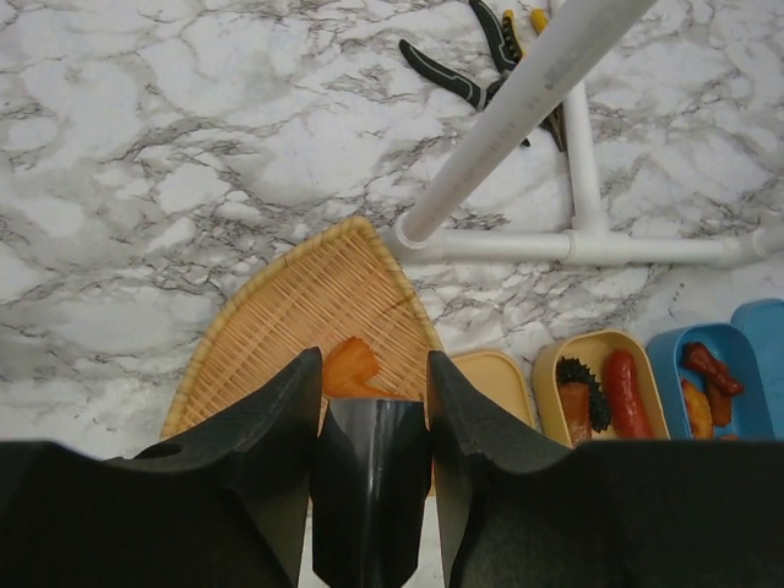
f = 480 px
Prompt: If the camera turned away from the red sausage at pixel [619, 374] by mistake, from which edge of the view would the red sausage at pixel [619, 374] leave, right or left?
Response: Right

Prompt: Would you agree or disagree with calling it a mistake to say the red sausage at pixel [619, 374] is left of the gripper from the camera's view?
Response: Agree

